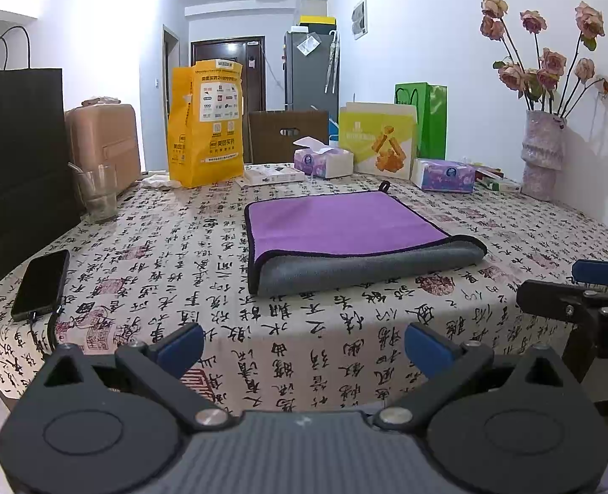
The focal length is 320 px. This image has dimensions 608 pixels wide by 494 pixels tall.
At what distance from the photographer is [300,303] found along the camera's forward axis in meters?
0.303

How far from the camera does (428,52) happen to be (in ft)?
4.324

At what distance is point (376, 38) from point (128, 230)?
2264mm

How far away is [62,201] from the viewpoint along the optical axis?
470 mm

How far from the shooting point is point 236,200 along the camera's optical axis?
62.7cm

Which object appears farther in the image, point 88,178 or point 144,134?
point 144,134

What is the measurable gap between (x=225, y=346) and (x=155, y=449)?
0.730ft

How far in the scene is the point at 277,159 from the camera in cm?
152.5

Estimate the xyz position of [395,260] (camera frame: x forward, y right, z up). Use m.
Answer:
(0.348, 0.104, -0.016)

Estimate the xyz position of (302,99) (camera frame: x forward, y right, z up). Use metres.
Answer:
(3.196, -0.020, 1.612)

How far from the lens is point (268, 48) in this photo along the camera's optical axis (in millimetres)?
4296

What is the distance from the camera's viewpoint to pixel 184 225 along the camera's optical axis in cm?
49.3

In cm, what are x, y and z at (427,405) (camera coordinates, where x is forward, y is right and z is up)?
(6.1, 2.8, -3.6)

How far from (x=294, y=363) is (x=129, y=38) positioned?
3.279m

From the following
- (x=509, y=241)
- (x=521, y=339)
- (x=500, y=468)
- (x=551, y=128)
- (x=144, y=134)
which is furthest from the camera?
(x=144, y=134)

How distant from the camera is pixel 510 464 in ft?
0.122

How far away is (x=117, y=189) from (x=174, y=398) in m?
0.754

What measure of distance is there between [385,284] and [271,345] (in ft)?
0.472

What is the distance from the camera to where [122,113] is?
2.183 ft

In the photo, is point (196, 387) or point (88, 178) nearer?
point (196, 387)

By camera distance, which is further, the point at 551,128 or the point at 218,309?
the point at 551,128

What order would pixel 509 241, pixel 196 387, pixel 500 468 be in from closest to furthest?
pixel 500 468
pixel 196 387
pixel 509 241

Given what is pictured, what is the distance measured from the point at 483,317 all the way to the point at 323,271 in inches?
7.08
